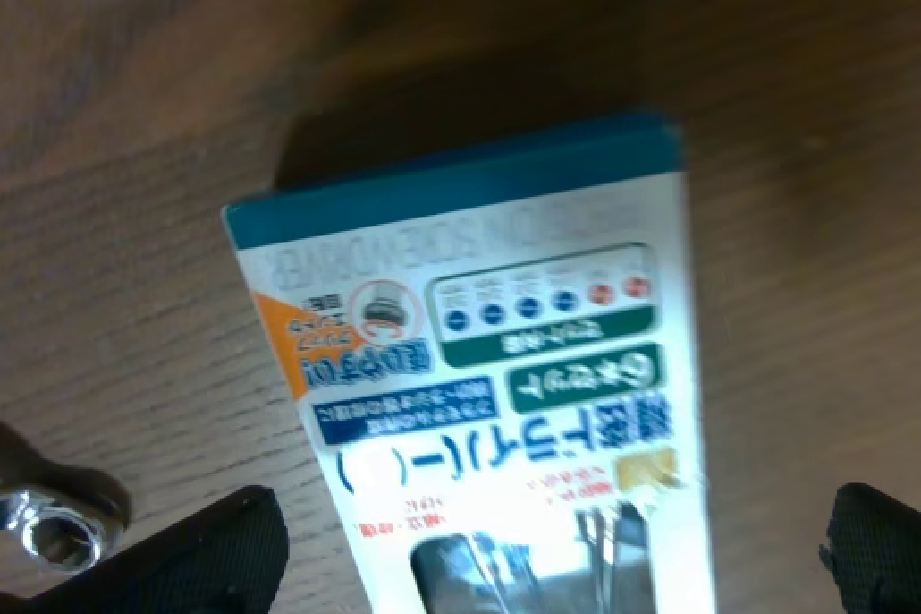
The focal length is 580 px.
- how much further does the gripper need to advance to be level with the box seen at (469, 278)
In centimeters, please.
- 1.9cm
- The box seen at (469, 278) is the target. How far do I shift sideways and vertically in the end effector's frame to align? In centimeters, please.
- left 1.3cm, then up 3.7cm
